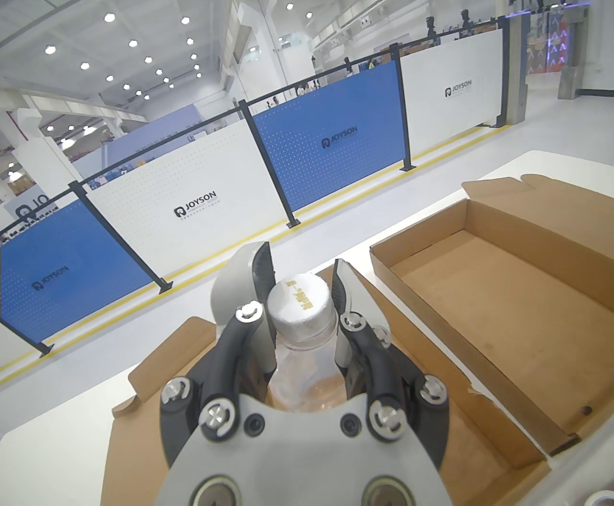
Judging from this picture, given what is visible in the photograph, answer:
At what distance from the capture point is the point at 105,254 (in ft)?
6.672

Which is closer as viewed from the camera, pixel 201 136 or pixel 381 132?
pixel 201 136

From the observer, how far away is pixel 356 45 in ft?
9.128

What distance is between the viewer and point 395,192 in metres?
2.223

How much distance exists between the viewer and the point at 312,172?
7.553 ft

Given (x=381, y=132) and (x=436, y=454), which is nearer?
(x=436, y=454)

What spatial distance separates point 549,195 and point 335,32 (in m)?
3.563

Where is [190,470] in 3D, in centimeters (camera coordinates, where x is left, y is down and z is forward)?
(2.6, 4.9, 5.1)

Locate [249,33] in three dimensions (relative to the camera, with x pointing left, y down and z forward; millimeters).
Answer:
(725, -3138, 2962)

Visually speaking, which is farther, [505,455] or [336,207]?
[336,207]

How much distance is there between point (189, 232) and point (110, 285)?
0.953 metres

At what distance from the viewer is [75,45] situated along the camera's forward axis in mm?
2678

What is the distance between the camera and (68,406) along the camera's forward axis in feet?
1.398

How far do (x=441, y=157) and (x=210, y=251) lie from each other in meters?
2.677

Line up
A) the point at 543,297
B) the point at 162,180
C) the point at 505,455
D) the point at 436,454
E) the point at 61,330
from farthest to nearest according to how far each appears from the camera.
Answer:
the point at 61,330 > the point at 162,180 > the point at 543,297 > the point at 505,455 > the point at 436,454

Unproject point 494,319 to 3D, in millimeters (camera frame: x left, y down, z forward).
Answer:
(-262, 77, 301)

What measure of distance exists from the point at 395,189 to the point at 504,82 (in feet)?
6.336

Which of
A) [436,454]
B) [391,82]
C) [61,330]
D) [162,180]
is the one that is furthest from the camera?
[61,330]

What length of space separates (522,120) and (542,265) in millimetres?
3564

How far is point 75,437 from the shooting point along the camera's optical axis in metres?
0.369

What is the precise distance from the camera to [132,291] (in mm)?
2295

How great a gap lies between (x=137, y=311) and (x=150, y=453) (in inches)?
95.21

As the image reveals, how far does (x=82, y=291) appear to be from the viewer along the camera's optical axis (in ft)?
6.959
